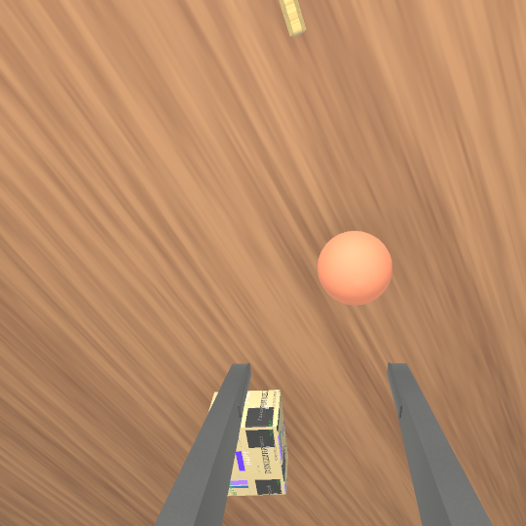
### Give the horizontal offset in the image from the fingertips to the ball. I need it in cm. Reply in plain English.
It's 1.9 cm to the right.

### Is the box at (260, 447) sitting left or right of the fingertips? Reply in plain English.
That's left.

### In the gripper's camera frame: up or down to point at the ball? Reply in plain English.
Up, in the camera frame.

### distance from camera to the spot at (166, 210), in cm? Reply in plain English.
21.0 cm from the camera.

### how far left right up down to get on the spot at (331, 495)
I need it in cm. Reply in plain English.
I'd say 1.8 cm to the right and 22.8 cm down.

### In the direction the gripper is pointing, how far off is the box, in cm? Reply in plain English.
4.6 cm in the pointing direction.

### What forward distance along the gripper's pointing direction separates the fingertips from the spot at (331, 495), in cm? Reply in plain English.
About 8.3 cm.

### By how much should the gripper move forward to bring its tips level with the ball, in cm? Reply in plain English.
The ball: 3.7 cm.

